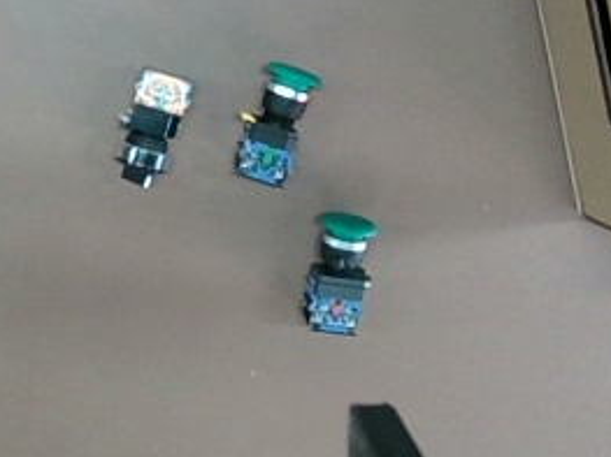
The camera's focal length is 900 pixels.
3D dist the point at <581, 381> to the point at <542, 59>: 9 in
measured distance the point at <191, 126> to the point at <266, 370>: 7 in
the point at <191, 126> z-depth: 24 in
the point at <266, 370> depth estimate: 26 in
